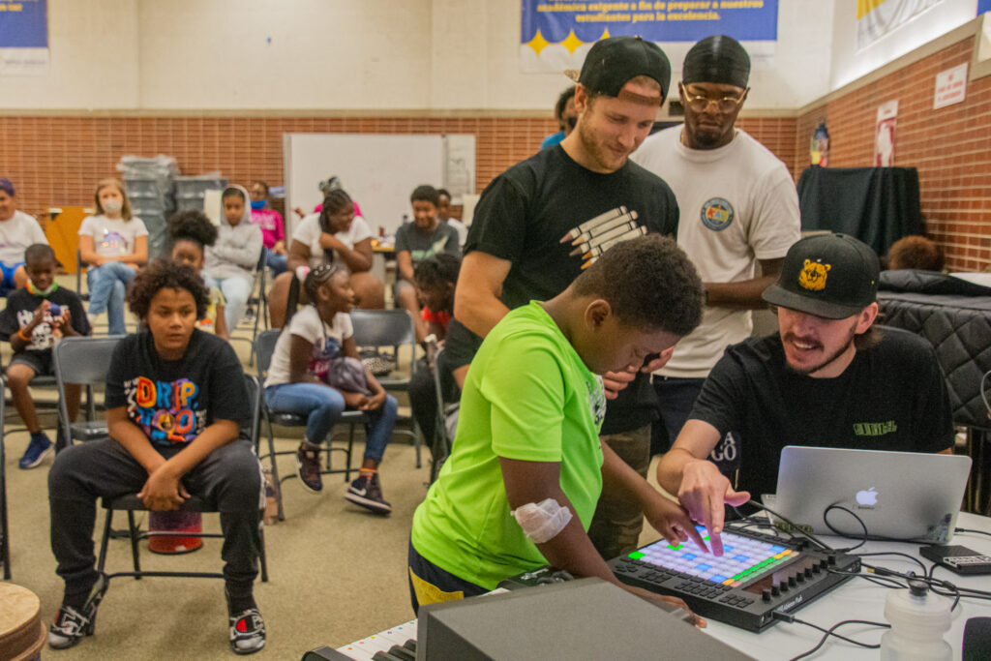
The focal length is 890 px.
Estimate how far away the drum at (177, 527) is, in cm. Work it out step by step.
Opposite edges: (148, 529), (202, 529)
True span ≈ 21.1 cm
Span in the image = 202 - 148 = 54 px
Distance from the camera = focal length · true span / span in the image = 890 · 21.1 / 54 = 347.8 cm
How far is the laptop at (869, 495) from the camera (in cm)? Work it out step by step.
Opposite edges: (776, 487), (963, 500)
True span ≈ 33.3 cm
Span in the image = √((963 - 776)² + (500 - 487)²) = 187 px
Distance from the camera = focal length · true span / span in the image = 890 · 33.3 / 187 = 158.5 cm
